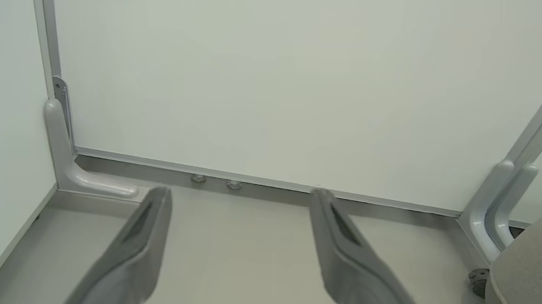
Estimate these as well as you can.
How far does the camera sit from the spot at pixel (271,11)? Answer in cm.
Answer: about 66.3 centimeters
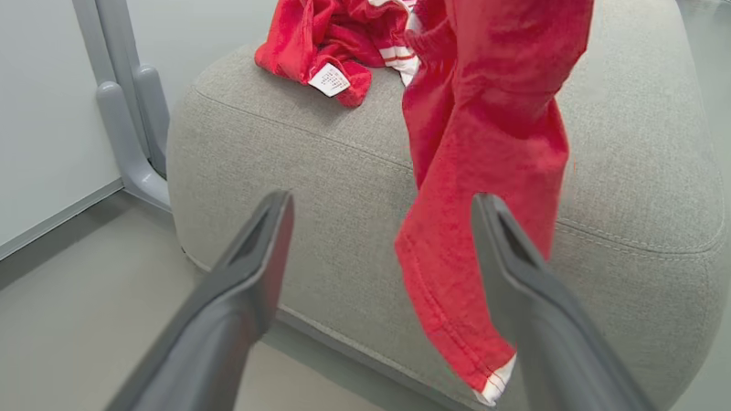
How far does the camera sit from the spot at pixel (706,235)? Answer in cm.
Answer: about 33.5 centimeters
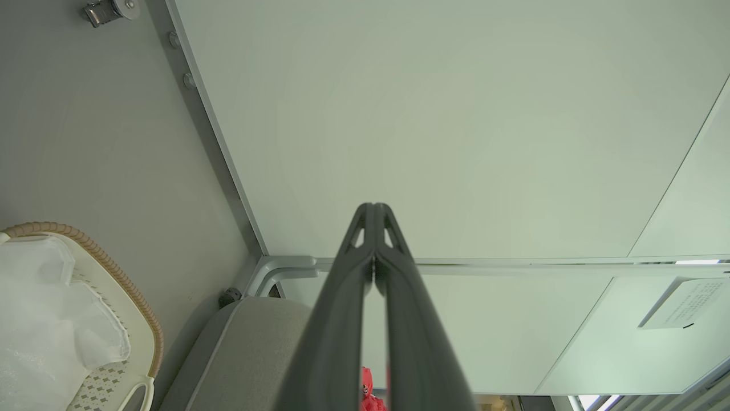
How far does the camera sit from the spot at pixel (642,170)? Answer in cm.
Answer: about 64.6 centimeters
